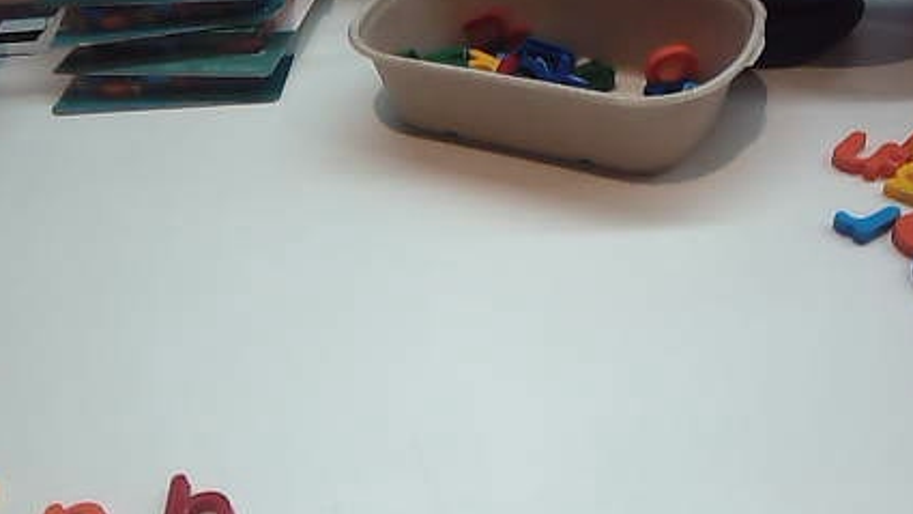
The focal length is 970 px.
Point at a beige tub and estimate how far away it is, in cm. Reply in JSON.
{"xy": [563, 104], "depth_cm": 41.9}
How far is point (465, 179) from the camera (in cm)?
45.5
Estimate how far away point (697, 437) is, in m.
0.331
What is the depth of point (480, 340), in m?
0.376
